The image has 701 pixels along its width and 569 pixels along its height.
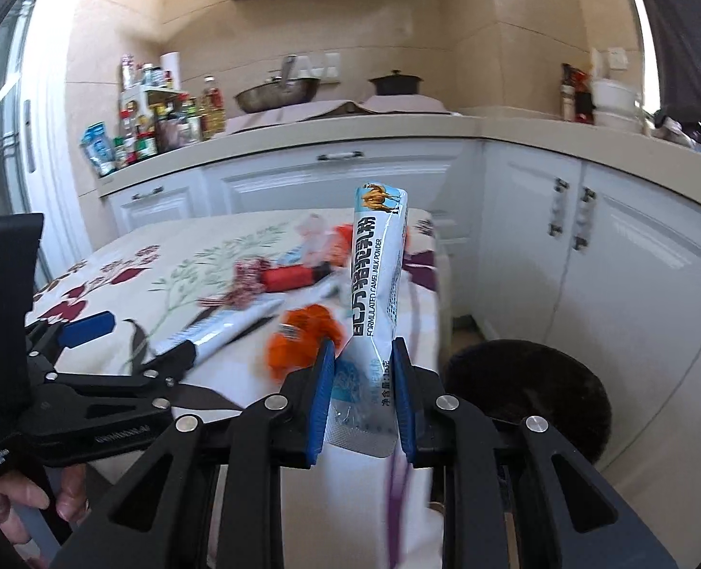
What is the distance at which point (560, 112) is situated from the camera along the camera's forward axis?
702 mm

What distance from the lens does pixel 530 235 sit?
591 millimetres

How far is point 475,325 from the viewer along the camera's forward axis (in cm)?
101.6

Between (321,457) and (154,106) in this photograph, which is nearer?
(321,457)

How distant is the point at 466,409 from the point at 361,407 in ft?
0.16

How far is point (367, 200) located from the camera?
14.7cm

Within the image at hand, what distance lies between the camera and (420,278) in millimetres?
290

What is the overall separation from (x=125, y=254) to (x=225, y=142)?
387mm

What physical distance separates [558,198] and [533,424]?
1.788ft

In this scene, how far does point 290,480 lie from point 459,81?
1333mm

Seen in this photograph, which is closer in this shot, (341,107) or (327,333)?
(327,333)

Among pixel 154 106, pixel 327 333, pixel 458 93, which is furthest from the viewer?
pixel 458 93

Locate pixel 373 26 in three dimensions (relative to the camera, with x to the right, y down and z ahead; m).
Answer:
(0.086, -1.127, 0.923)

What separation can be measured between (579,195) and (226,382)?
0.59m

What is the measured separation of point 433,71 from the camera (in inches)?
40.69

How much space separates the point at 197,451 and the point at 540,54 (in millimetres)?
1181

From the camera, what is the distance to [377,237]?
134mm

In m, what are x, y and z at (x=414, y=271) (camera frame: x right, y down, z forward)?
(0.067, -0.014, 0.305)

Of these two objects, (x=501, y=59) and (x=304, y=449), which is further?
(x=501, y=59)

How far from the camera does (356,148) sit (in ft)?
2.34

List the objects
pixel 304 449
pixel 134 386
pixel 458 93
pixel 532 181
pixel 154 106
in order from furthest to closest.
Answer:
pixel 458 93 → pixel 154 106 → pixel 532 181 → pixel 134 386 → pixel 304 449

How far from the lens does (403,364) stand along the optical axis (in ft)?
0.33

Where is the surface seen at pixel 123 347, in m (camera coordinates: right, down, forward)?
(-0.227, 0.065, 0.226)
